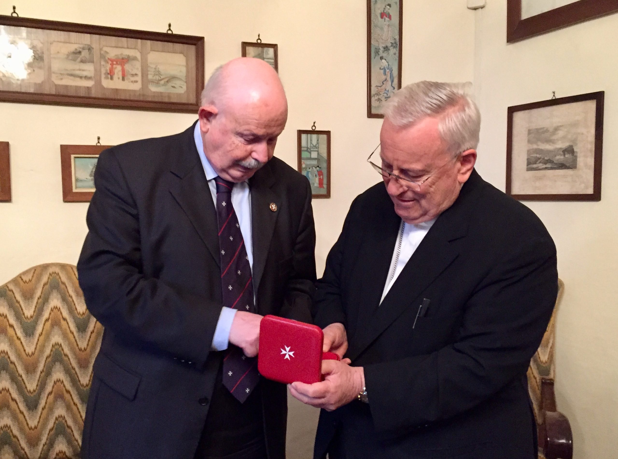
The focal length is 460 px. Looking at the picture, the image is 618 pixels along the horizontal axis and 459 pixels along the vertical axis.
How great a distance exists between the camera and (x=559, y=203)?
7.92ft

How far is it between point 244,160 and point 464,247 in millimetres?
682

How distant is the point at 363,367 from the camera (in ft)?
4.28

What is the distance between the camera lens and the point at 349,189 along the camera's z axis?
2717 millimetres

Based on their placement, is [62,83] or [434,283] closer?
[434,283]

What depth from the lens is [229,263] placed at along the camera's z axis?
1.38 m

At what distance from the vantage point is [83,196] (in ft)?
7.20

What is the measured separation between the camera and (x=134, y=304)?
124 centimetres

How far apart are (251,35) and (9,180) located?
1.37 m

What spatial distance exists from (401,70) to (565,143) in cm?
100

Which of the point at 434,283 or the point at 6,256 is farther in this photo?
the point at 6,256

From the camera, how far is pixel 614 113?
7.08 feet

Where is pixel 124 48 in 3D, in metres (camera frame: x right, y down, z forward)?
(-0.89, -0.87, 2.21)

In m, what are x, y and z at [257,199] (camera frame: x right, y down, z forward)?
(-0.17, -0.10, 1.49)

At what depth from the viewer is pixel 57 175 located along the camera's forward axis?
217cm

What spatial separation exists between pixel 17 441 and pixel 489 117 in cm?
296

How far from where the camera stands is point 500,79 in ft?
8.97

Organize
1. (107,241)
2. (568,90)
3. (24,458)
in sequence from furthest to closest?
(568,90) > (24,458) > (107,241)

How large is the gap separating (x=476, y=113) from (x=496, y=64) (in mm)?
1711

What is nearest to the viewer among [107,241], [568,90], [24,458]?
[107,241]

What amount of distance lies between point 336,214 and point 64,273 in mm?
1441

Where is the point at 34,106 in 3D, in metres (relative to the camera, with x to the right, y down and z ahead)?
(-1.26, -0.56, 2.11)

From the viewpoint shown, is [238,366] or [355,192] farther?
[355,192]
